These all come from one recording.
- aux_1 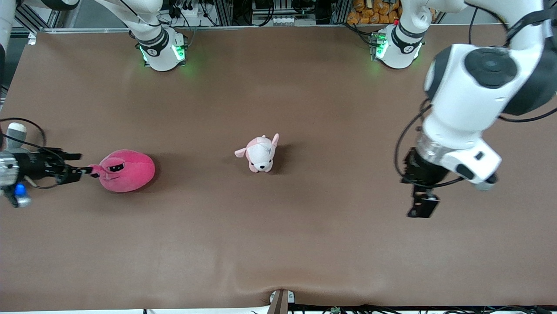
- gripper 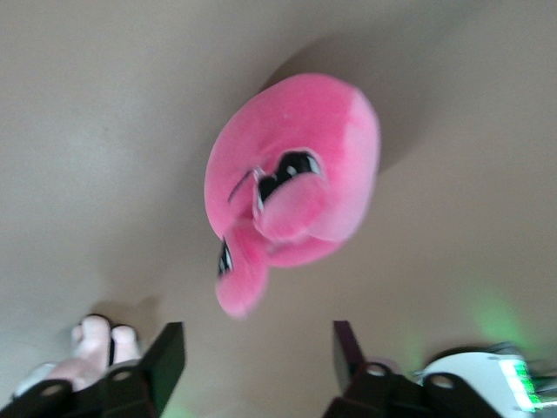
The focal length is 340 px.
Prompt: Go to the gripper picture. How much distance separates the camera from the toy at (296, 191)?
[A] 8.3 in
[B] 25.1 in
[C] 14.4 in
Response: A

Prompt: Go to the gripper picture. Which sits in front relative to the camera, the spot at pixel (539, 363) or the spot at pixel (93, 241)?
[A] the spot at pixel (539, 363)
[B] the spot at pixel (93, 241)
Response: B

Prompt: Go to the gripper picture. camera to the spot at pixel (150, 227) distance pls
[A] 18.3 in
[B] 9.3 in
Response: A

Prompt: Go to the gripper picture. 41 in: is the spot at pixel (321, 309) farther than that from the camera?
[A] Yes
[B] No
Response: B

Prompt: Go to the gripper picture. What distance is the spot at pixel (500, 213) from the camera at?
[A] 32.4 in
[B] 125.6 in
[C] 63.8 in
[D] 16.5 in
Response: D

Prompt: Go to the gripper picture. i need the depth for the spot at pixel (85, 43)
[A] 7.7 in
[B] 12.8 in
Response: B

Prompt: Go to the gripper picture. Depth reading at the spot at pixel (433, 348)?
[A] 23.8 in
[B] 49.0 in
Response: A

